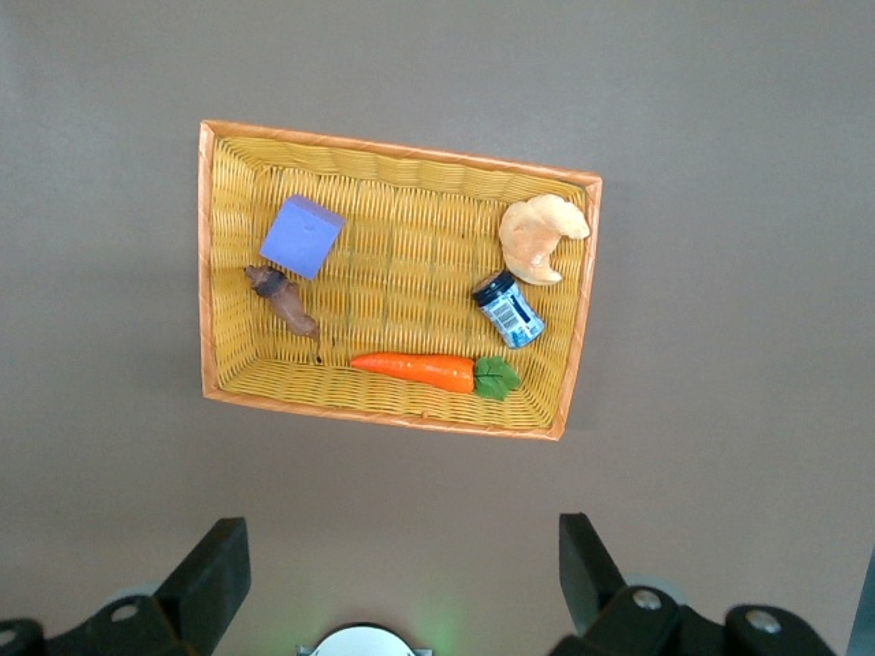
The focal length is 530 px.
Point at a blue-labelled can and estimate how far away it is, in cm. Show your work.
Pixel: (499, 299)
Endpoints: (486, 278), (529, 341)
Apparent size = sqrt((529 - 486)^2 + (341 - 278)^2) = 76 px
Actual size ≈ 8.2 cm
Distance from the camera = focal length * actual size / apparent size = 530 * 8.2 / 76 = 57.2 cm
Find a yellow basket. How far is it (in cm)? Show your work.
Pixel: (417, 242)
Endpoints: (200, 259), (587, 311)
Apparent size = sqrt((587 - 200)^2 + (311 - 259)^2) = 390 px
Actual size ≈ 39.7 cm
Distance from the camera = focal length * actual size / apparent size = 530 * 39.7 / 390 = 54.0 cm
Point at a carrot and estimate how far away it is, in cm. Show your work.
Pixel: (487, 376)
Endpoints: (364, 355), (519, 382)
Apparent size = sqrt((519 - 364)^2 + (382 - 355)^2) = 157 px
Actual size ≈ 17.8 cm
Distance from the camera = focal length * actual size / apparent size = 530 * 17.8 / 157 = 60.1 cm
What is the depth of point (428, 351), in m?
0.61
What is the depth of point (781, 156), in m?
0.57
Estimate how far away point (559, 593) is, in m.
0.69
